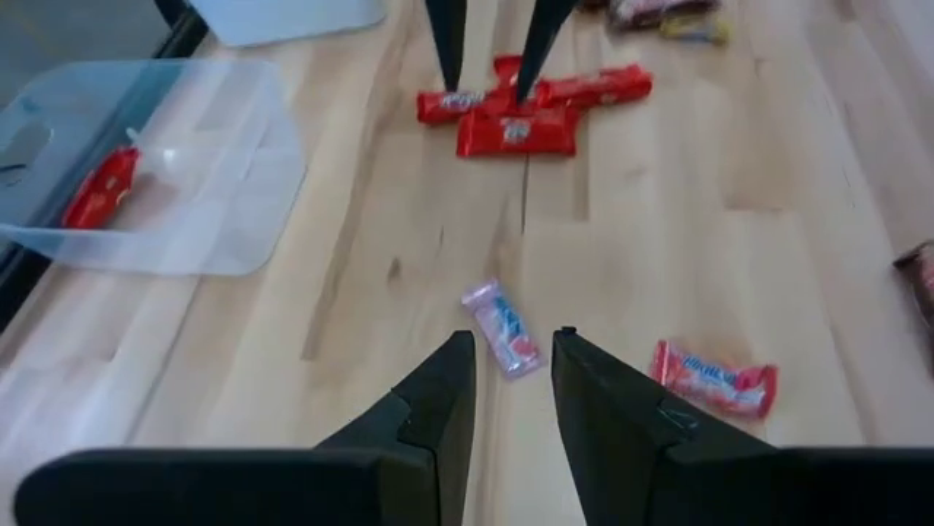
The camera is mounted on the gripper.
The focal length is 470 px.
If the pink candy at pixel (501, 329) were packed so it is in the same image column as the red bar at pixel (102, 187), would that mean pushing it left?
(A) yes (B) no
-> (A) yes
Which border of the image, left or right, is nearer to the red bar at pixel (102, 187)?
(A) left (B) right
-> (A) left
Would it be incorrect to say the red bar at pixel (102, 187) sits farther from the lens than the pink-red candy at pixel (715, 383)?
(A) yes (B) no
-> (B) no
If the wrist camera were rolled a full turn about its viewing axis before the shot, which side of the pink-red candy at pixel (715, 383) would the pink candy at pixel (501, 329) appear on, right or left?
(A) right (B) left
-> (B) left
If the pink-red candy at pixel (715, 383) were perfectly sharp in this shot, would any blur on the red bar at pixel (102, 187) come from it being behind the focus or in front of the focus?
(A) behind the focus (B) in front of the focus
-> (A) behind the focus
For someone behind the camera facing the same way, is the pink-red candy at pixel (715, 383) on their right-hand side?
(A) no (B) yes
-> (B) yes
